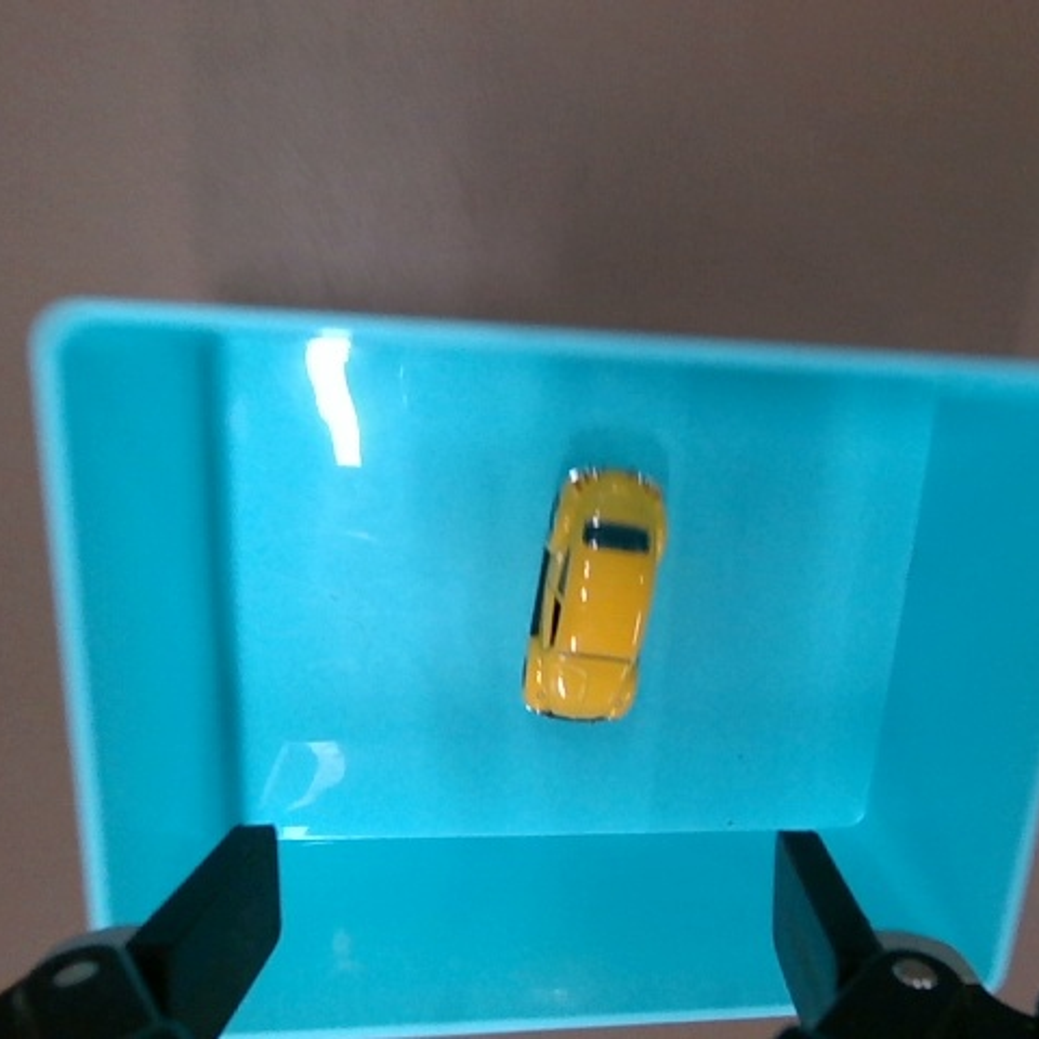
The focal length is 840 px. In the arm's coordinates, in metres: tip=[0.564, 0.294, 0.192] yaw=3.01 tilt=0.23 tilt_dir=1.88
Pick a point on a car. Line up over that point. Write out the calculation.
Car: at (594, 592)
Spot straight below the gripper: (511, 580)
Offset right in the image ≈ 0.027 m
Offset up in the image ≈ 0.006 m
Image right, in the arm's axes = (cos(yaw), sin(yaw)) = (cos(3.01), sin(3.01)) = (-0.991, 0.131)
Image up, in the arm's axes = (-sin(yaw), cos(yaw)) = (-0.131, -0.991)
Move = offset right × image right + offset up × image up = 0.027 × (-0.991, 0.131) + 0.006 × (-0.131, -0.991) = (-0.028, -0.002) m
Target = tip + move = (0.564, 0.294) + (-0.028, -0.002) = (0.536, 0.292) m
Distance to move = √((-0.028)² + (-0.002)²) = 0.028 m
Already lined up (within 0.02 m)? 0.028 ≥ 0.02, so no
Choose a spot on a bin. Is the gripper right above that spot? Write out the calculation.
Bin: at (135, 650)
Spot straight below the gripper: (511, 580)
Offset right in the image ≈ -0.111 m
Offset up in the image ≈ 0.006 m, ignoring height (the point only appears below the landing spot because of the viewpoint)
Image right, in the arm's axes = (cos(yaw), sin(yaw)) = (cos(3.01), sin(3.01)) = (-0.991, 0.131)
Image up, in the arm's axes = (-sin(yaw), cos(yaw)) = (-0.131, -0.991)
Move = offset right × image right + offset up × image up = -0.111 × (-0.991, 0.131) + 0.006 × (-0.131, -0.991) = (0.109, -0.020) m
Target = tip + move = (0.564, 0.294) + (0.109, -0.020) = (0.673, 0.274) m
Distance to move = √(0.109² + (-0.020)²) = 0.111 m
Lined up (within 0.02 m)? 0.111 ≥ 0.02, so no
